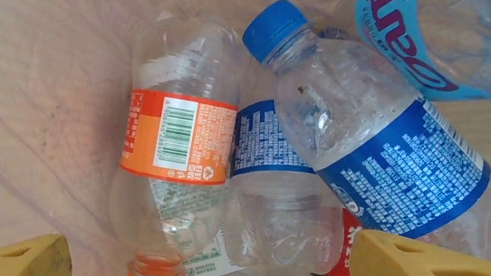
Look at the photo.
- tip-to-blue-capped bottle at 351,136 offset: Right 0.058 m, up 0.004 m, forward 0.057 m.
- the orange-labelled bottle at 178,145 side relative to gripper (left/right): Left.
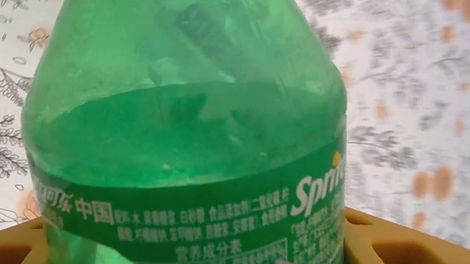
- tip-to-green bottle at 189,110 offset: Left 0.002 m, up 0.046 m, back 0.021 m.
